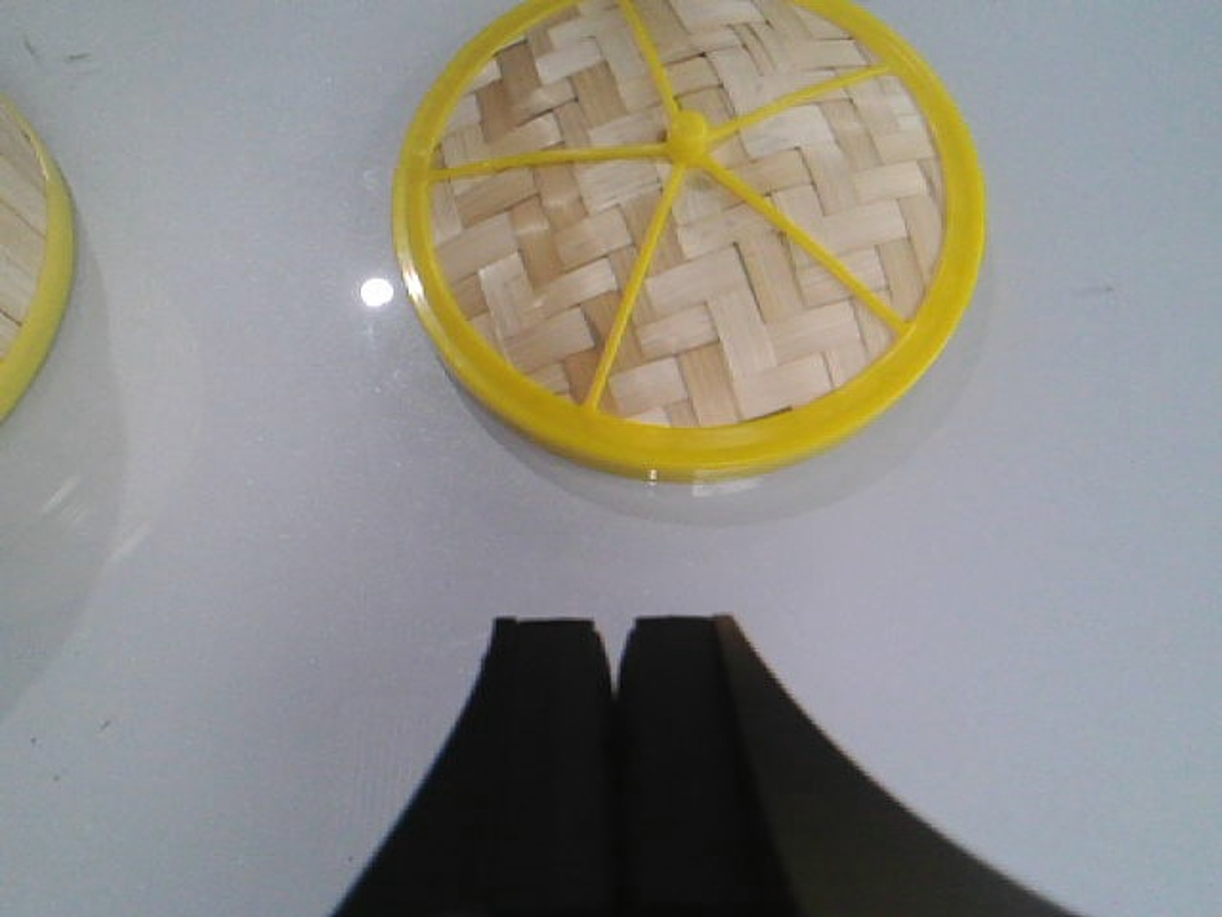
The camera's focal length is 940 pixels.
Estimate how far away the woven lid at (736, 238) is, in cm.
34.4
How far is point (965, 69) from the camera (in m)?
0.394
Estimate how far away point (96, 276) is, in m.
0.367
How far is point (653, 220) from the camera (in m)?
0.326
